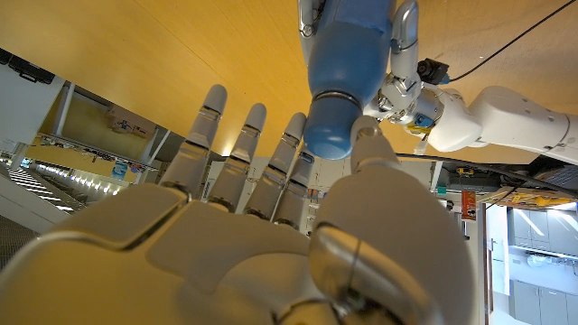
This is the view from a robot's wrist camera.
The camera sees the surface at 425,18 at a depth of 440 millimeters.
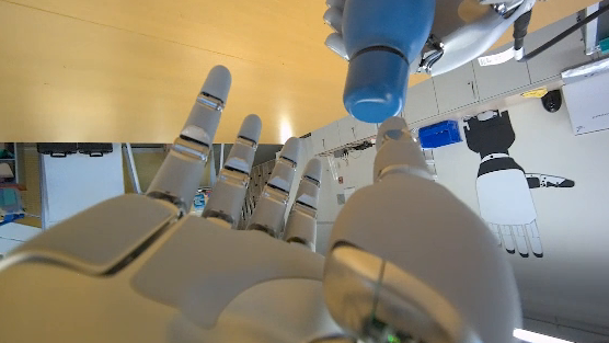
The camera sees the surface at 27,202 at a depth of 4594 millimeters.
